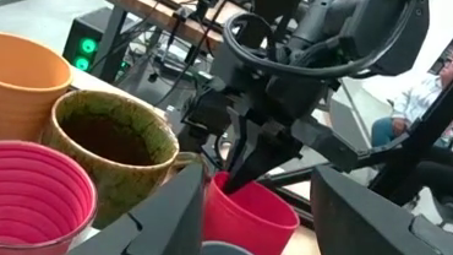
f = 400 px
Is the orange cup at x=20, y=74 still farther away than 12 centimetres along the line the tool tip is pointing? (Y/N) Y
Tell me whether the orange cup at x=20, y=74 sits left of the fingers. (Y/N) Y
